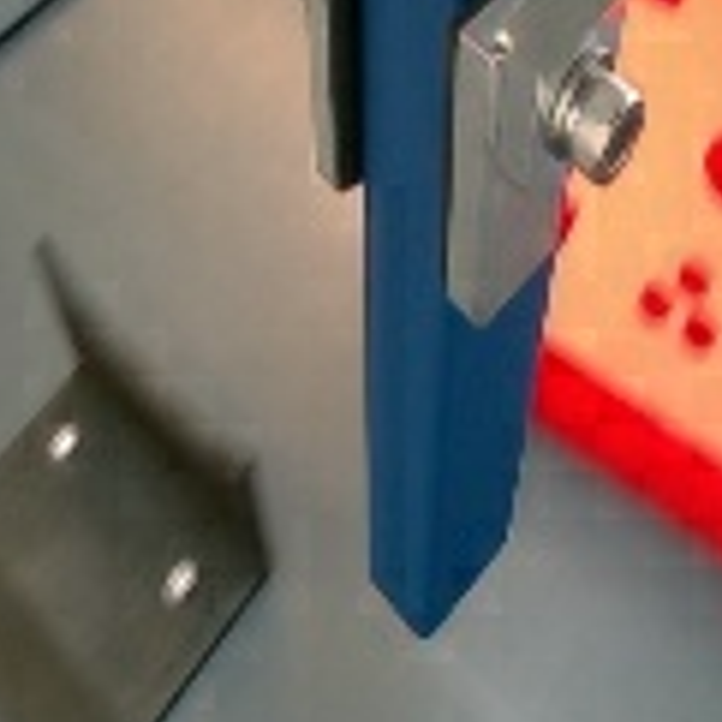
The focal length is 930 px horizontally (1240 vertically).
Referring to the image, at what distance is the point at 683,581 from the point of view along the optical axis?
0.392m

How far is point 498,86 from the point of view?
4.23 inches

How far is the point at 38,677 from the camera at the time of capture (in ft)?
1.176

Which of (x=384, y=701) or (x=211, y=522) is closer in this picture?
(x=384, y=701)

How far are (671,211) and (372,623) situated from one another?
189 millimetres

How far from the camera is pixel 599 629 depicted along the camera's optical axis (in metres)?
0.385

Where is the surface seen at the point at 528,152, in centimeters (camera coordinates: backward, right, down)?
(-11.6, 2.1, -2.0)

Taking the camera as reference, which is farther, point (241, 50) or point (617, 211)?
point (241, 50)

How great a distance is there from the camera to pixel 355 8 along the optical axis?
136 mm

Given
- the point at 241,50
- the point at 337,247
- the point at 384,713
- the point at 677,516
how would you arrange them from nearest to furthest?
1. the point at 384,713
2. the point at 677,516
3. the point at 337,247
4. the point at 241,50

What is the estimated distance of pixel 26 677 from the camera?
35.5cm

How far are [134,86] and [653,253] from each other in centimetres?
28.8

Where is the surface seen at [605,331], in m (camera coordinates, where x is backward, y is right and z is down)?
(-0.385, 0.102, -0.009)

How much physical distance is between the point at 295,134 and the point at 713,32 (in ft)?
0.711

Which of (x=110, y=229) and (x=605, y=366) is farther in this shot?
(x=110, y=229)

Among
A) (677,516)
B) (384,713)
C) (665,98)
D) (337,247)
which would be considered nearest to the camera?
(384,713)

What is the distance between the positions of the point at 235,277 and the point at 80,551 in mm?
127

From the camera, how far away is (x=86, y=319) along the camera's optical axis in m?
0.379

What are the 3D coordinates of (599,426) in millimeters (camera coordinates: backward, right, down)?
(-397, 103, 21)

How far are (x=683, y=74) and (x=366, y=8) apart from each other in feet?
1.162

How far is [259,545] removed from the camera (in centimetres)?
37.6

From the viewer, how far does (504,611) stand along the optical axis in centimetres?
38.9

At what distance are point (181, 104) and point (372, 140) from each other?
386 millimetres
